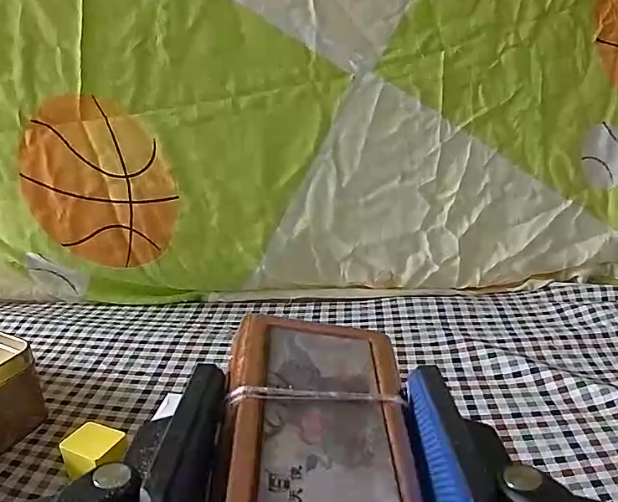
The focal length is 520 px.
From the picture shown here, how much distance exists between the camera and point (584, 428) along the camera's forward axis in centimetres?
27.2

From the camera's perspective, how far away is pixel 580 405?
0.295 m

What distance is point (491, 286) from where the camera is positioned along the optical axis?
48.0 cm

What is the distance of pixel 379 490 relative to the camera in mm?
87

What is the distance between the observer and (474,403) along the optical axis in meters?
0.314

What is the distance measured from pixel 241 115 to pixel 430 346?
24.4cm

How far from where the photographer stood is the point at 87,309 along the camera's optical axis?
0.487 meters

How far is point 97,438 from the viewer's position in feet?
0.811

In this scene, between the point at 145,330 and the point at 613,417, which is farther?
the point at 145,330

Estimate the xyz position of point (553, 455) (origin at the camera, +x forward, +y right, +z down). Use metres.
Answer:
(0.252, 0.138, 0.116)

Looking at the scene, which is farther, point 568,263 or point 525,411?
point 568,263

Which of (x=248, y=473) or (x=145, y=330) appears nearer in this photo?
(x=248, y=473)

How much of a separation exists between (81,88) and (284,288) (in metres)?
0.260

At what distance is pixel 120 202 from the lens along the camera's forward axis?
1.420 feet

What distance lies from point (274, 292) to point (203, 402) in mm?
377

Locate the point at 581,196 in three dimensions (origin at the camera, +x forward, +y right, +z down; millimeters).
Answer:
(456, 269, -54)

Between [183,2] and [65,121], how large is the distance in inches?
5.78

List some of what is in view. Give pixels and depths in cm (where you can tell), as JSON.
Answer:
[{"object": "yellow cube", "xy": [91, 447], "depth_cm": 24.0}, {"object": "rubber band", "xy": [326, 396]}]
